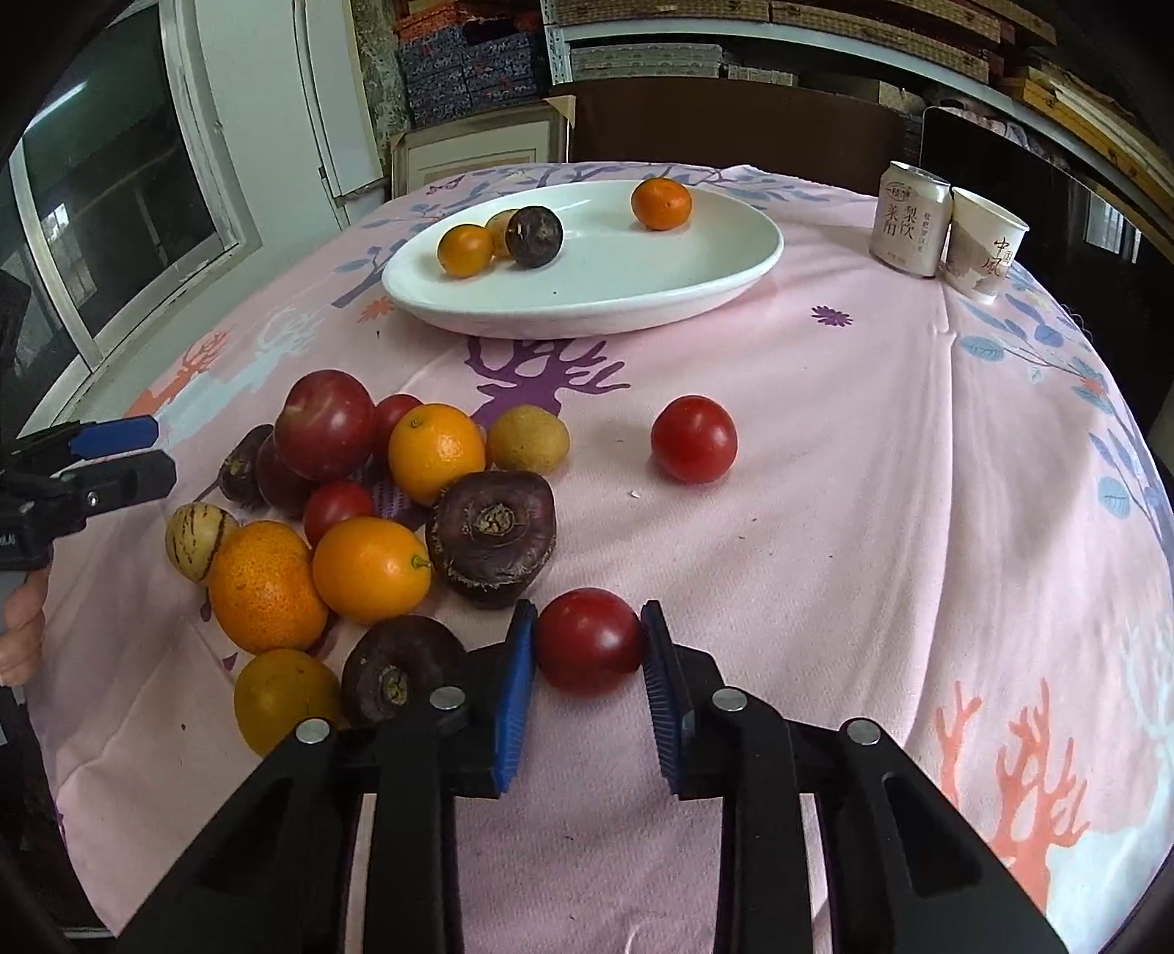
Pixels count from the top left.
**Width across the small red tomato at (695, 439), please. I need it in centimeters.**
Roughly 3.0 cm.

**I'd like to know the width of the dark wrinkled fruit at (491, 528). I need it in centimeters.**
Around 4.0 cm across.

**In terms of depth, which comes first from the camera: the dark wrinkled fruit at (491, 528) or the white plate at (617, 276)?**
Should be the dark wrinkled fruit.

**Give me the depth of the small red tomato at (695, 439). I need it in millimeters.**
I'd say 145 mm.

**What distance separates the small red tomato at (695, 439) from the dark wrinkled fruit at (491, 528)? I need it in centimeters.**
I'd say 7.1 cm.

